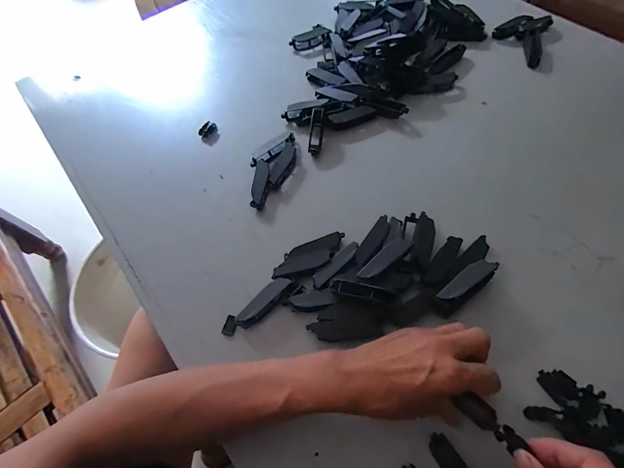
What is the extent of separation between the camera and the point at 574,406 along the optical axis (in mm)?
288

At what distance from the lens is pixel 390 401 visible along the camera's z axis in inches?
9.83

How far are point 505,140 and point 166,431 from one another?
51.1cm

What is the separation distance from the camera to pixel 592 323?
0.32 meters

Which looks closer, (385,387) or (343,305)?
(385,387)

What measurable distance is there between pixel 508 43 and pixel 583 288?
0.42 m

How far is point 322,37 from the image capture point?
564 mm

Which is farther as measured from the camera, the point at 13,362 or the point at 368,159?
the point at 13,362

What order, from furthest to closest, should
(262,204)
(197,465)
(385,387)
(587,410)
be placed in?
(197,465), (262,204), (587,410), (385,387)

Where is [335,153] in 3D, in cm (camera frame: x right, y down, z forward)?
(3.2, -11.1, 44.8)

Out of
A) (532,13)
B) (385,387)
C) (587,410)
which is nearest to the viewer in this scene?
(385,387)

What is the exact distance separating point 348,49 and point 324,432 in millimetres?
542

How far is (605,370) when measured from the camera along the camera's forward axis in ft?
0.99

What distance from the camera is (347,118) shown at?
0.47 meters

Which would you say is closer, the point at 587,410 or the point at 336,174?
the point at 587,410

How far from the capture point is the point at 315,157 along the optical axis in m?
0.45

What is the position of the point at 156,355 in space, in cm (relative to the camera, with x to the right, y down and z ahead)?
(-17.3, 13.5, 36.1)

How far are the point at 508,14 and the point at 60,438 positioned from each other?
820 mm

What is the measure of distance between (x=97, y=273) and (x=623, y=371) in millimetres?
796

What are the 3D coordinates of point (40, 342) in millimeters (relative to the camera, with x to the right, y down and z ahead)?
(-502, 201, 603)

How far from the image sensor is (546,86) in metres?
0.50

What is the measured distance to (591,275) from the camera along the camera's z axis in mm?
349

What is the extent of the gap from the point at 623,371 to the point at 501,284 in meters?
0.12
